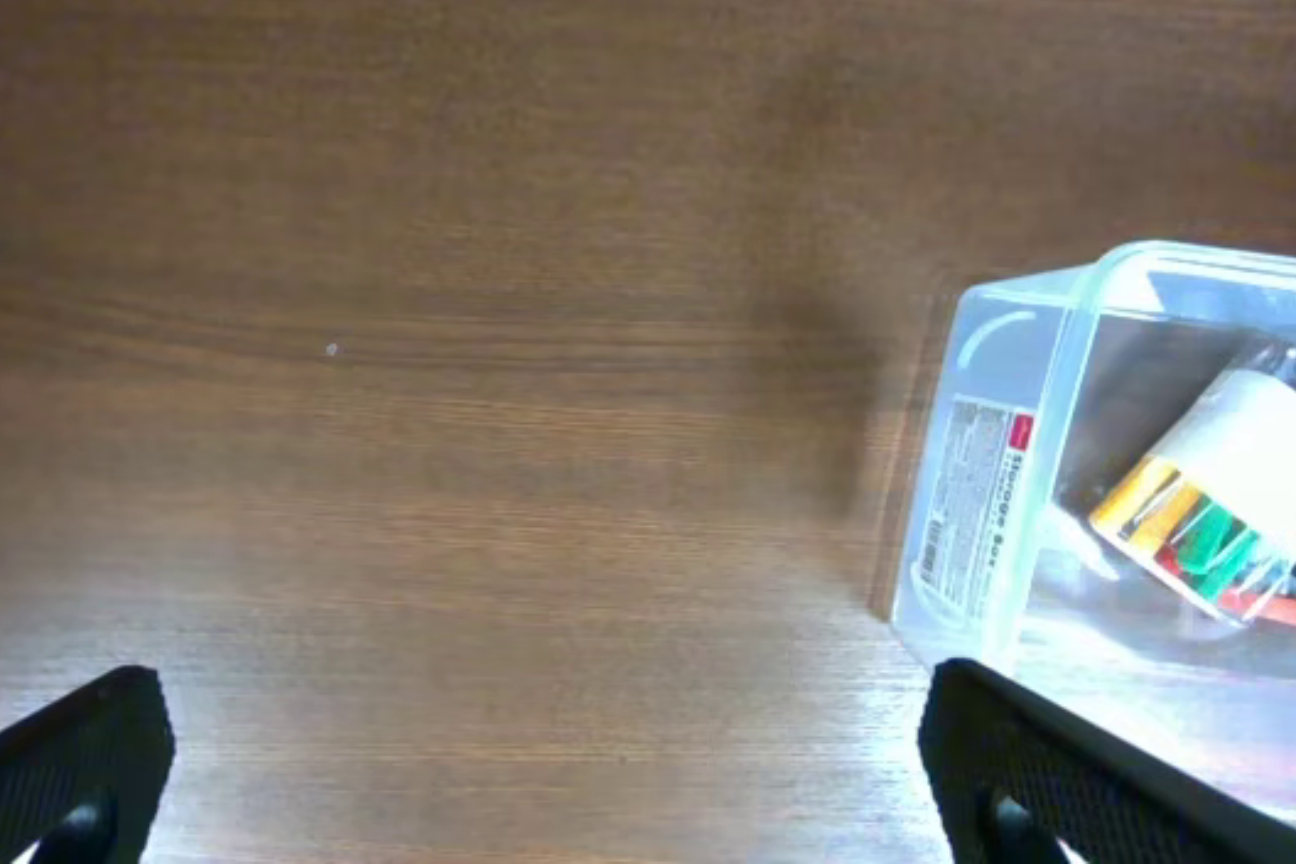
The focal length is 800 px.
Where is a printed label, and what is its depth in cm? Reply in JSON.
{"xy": [968, 543], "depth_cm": 29.5}
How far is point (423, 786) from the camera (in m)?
0.373
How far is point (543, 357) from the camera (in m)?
0.347
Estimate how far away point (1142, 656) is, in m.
0.372
